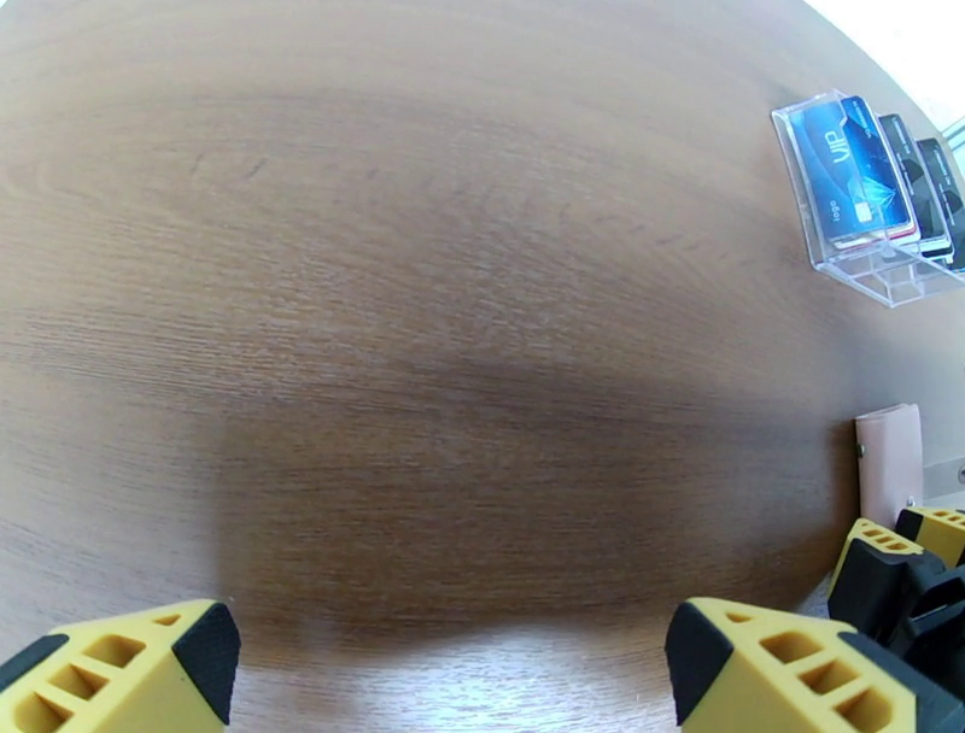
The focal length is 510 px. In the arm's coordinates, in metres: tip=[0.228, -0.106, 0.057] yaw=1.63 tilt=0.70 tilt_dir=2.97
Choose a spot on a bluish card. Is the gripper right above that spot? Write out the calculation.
Bluish card: at (849, 169)
Where the gripper would land: (434, 582)
Gap right in the image ≈ 0.206 m
Gap up in the image ≈ 0.174 m
Image right, in the arm's axes = (cos(yaw), sin(yaw)) = (cos(1.63), sin(1.63)) = (-0.059, 0.998)
Image up, in the arm's axes = (-sin(yaw), cos(yaw)) = (-0.998, -0.059)
Move = gap right × image right + gap up × image up = 0.206 × (-0.059, 0.998) + 0.174 × (-0.998, -0.059) = (-0.186, 0.195) m
Target = tip + move = (0.228, -0.106) + (-0.186, 0.195) = (0.042, 0.089) m
Distance to move = √((-0.186)² + 0.195²) = 0.269 m
Lined up (within 0.02 m)? 0.269 ≥ 0.02, so no
